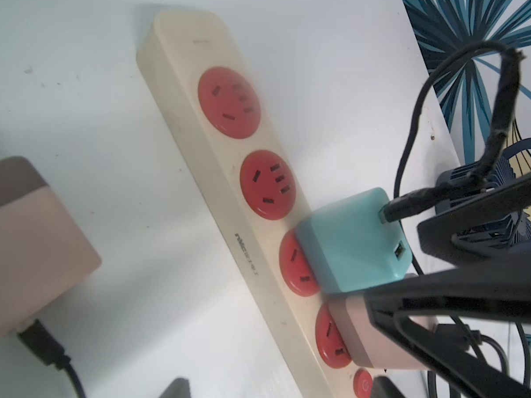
Q: which direction does the teal charger at pixel x=357, y=252 need to go to line up with the gripper, right or left as seen in the picture? Format: JSON
A: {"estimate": "left"}
Q: Would the power strip at pixel x=190, y=62 be to the right of the fingers in this picture? Format: JSON
A: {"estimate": false}
Q: I need the image direction: is the teal charger at pixel x=357, y=252 up or down from the power strip at pixel x=190, y=62 in this shot? Format: JSON
A: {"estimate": "down"}
Q: Suppose the gripper extends 4 inches forward. Do the fingertips end up beyond the point level with the teal charger at pixel x=357, y=252? Format: JSON
A: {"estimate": true}
